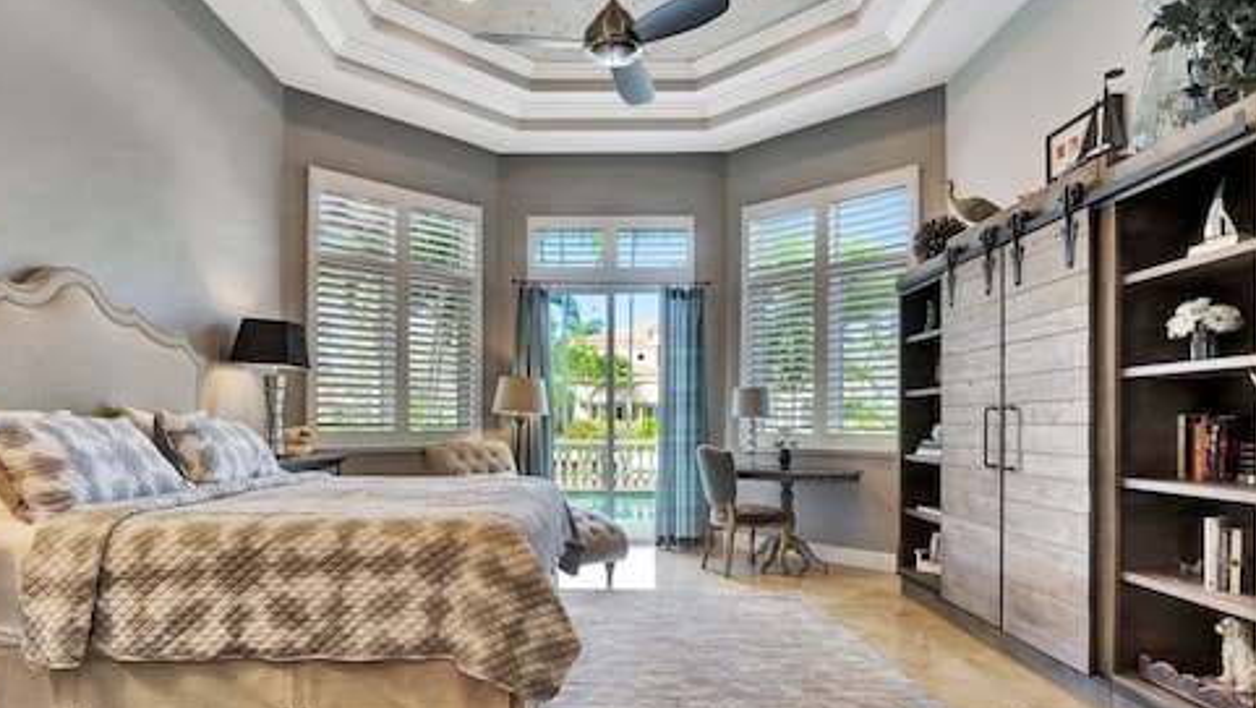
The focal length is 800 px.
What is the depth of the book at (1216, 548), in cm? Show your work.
Endpoints: (1215, 516), (1214, 590)
Physical size ≈ 25.0 cm
Apparent size = sqrt((1215 - 1214)^2 + (590 - 516)^2) = 74 px
Distance = focal length * physical size / apparent size = 800 * 25.0 / 74 = 270.3 cm
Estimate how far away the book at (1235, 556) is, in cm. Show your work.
Endpoints: (1236, 525), (1237, 594)
Physical size ≈ 22.6 cm
Apparent size = sqrt((1237 - 1236)^2 + (594 - 525)^2) = 69 px
Distance = focal length * physical size / apparent size = 800 * 22.6 / 69 = 262.0 cm
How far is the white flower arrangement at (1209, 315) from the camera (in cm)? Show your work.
Endpoints: (1164, 325), (1243, 317)
Physical size ≈ 27.1 cm
Apparent size = sqrt((1243 - 1164)^2 + (325 - 317)^2) = 79 px
Distance = focal length * physical size / apparent size = 800 * 27.1 / 79 = 274.4 cm
